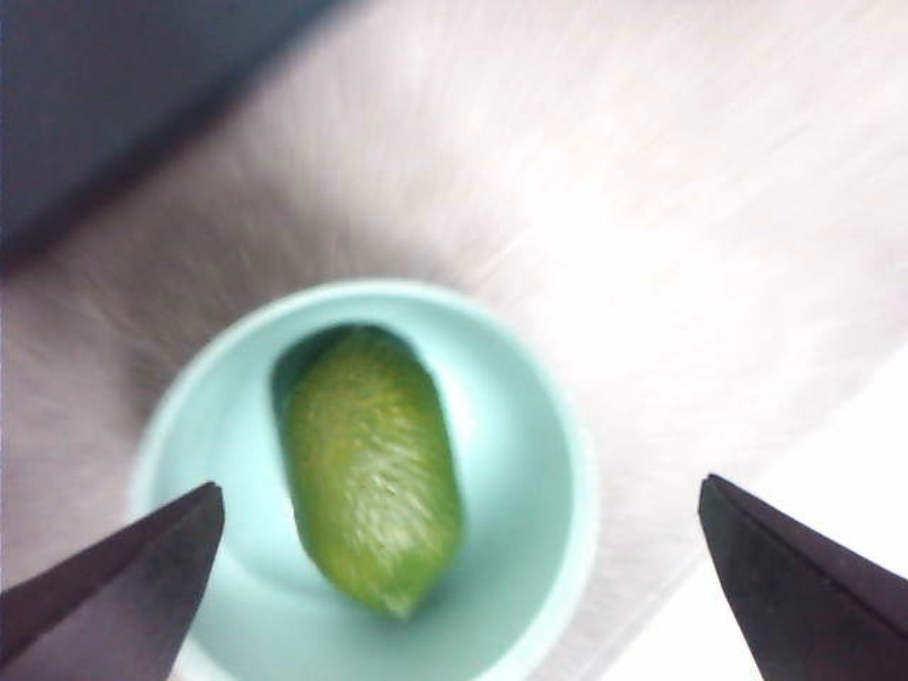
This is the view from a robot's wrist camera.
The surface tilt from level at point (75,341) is 0°.
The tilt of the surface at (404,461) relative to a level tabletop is 12°.
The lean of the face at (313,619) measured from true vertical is 26°.
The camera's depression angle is 78°.
